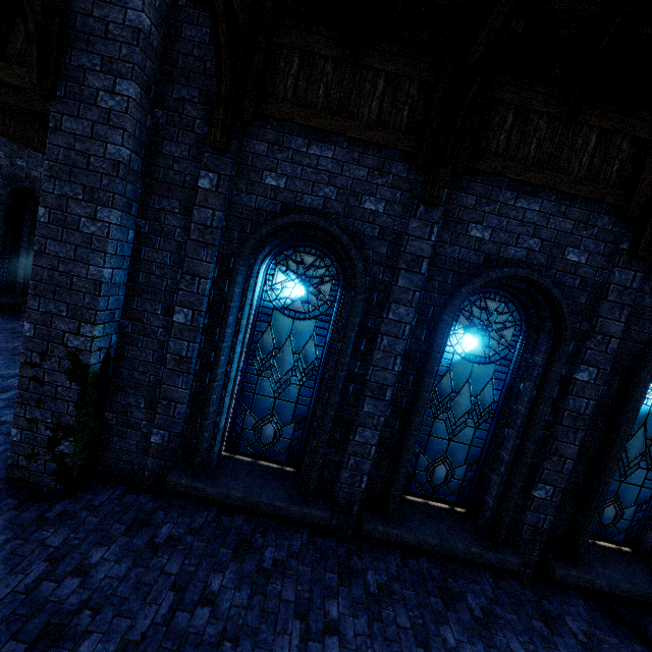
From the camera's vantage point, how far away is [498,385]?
5.34 meters

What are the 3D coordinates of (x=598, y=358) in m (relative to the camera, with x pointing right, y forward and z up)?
(4.00, 4.79, -0.47)

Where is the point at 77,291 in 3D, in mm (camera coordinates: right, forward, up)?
(-3296, 4332, 454)

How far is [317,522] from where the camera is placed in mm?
4852

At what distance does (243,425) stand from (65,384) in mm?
2572

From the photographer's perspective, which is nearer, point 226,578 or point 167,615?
point 167,615

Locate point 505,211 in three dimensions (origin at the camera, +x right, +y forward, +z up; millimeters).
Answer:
(2538, 4602, 1618)

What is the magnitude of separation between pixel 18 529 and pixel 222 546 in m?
2.52

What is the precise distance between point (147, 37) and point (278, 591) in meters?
7.12

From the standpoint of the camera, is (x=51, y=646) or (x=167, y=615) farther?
(x=167, y=615)

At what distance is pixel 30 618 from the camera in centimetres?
324

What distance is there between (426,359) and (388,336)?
0.64 meters

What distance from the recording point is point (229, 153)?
4488 millimetres

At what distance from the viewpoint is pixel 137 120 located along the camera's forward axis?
4.21m

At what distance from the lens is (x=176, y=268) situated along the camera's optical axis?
15.6 ft

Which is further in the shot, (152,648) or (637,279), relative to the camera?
(637,279)

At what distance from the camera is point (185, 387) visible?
16.2 feet

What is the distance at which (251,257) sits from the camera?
459 cm

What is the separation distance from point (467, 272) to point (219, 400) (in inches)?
163

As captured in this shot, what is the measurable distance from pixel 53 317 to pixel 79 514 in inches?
108

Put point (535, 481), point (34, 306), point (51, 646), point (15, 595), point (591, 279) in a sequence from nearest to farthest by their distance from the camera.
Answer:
point (51, 646) < point (15, 595) < point (34, 306) < point (591, 279) < point (535, 481)

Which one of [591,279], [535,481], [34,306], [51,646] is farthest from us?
[535,481]

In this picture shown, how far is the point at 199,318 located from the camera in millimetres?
4793
